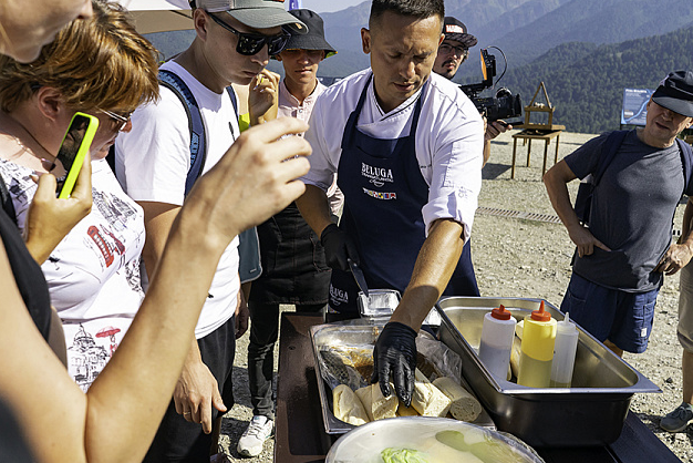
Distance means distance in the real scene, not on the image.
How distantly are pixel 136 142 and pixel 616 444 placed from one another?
1.52m

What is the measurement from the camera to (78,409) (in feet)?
2.17

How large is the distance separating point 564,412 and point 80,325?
4.00 feet

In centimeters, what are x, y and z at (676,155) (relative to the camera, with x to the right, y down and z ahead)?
(181, -42, 303)

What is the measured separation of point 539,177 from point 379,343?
1019 centimetres

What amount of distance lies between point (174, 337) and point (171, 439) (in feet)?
3.68

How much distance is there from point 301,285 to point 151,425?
2.54 meters

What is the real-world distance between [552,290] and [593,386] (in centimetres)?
411

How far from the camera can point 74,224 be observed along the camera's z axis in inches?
49.8

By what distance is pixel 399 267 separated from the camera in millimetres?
2270

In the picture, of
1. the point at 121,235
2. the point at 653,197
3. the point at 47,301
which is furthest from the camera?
the point at 653,197

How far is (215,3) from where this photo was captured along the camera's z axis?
72.6 inches

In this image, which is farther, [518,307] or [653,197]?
[653,197]

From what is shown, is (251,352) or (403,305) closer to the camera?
(403,305)

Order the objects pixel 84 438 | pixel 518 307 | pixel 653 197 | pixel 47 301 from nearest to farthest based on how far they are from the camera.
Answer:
pixel 84 438 → pixel 47 301 → pixel 518 307 → pixel 653 197

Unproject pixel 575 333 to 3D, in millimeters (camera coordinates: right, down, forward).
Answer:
(611, 274, 1470)

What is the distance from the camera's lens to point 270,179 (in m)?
0.77

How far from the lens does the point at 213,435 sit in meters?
2.35

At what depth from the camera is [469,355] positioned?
1.52 metres

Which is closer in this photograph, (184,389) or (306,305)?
(184,389)

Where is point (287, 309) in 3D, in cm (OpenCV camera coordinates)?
(-51, 67, 469)

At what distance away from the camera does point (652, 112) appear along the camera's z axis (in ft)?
9.93

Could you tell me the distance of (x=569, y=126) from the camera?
46.1 metres
